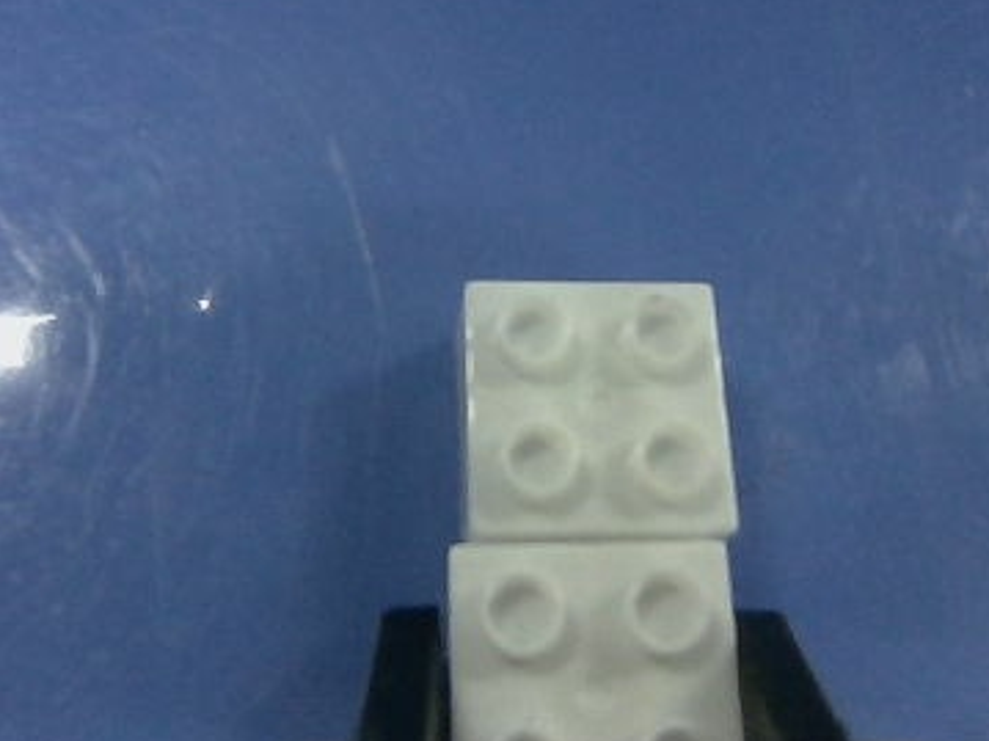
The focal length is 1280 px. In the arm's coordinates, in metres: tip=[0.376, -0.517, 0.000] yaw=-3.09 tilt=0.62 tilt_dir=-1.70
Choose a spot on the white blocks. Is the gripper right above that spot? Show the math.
White blocks: pixel (590, 626)
Spot straight below the gripper: (579, 689)
Gap right in the image ~ -0.002 m
Gap up in the image ~ 0.003 m
Image right, in the arm's axes = (cos(yaw), sin(yaw)) = (cos(-3.09), sin(-3.09)) = (-0.999, -0.052)
Image up, in the arm's axes = (-sin(yaw), cos(yaw)) = (0.052, -0.999)
Move = gap right * image right + gap up * image up = -0.002 * (-0.999, -0.052) + 0.003 * (0.052, -0.999) = (0.002, -0.003) m
New position = tip + move = (0.376, -0.517) + (0.002, -0.003) = (0.378, -0.520) m
Distance to move = sqrt(0.002**2 + (-0.003)**2) = 0.004 m
Lined up (within 0.02 m)? 0.004 < 0.02, so yes
